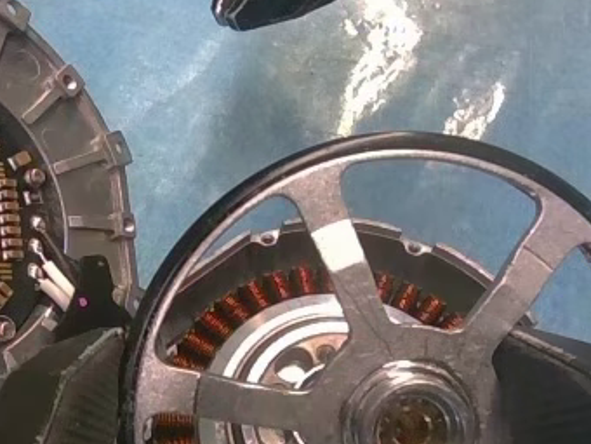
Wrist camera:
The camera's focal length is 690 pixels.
In this photo, does the spot at 461,63 lie less than 0.2m from the point the shot was taken from?
[a] No
[b] Yes
Answer:
[a]
Report the point-to-point distance between the spot at 461,63 and the spot at 477,310.
[a] 0.100m
[b] 0.175m
Answer:
[b]
The spot at 178,134 — depth?
[a] 0.362m
[b] 0.222m
[c] 0.136m
Answer:
[b]
How far does the spot at 555,382 lie from the point of view of this shot?
[a] 0.156m
[b] 0.285m
[c] 0.086m
[d] 0.047m
Answer:
[c]
